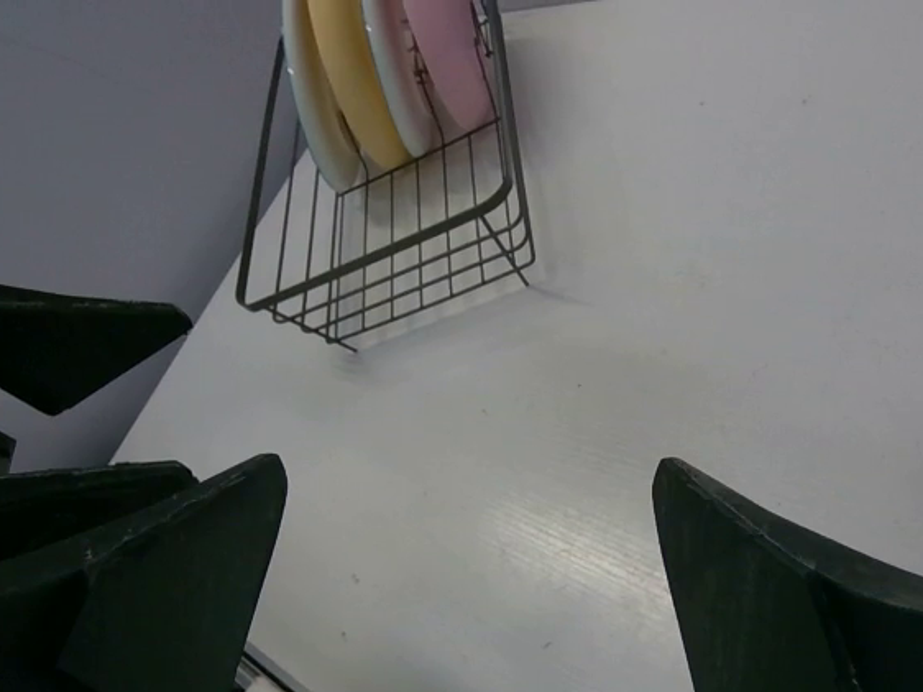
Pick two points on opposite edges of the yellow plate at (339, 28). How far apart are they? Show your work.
Actual size ≈ 4.0 cm
Edges: (332, 90), (376, 76)
Apparent size = √((376 - 332)² + (90 - 76)²) = 46 px
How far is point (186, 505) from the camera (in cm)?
10.8
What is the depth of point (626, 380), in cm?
45.4
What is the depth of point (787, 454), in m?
0.383
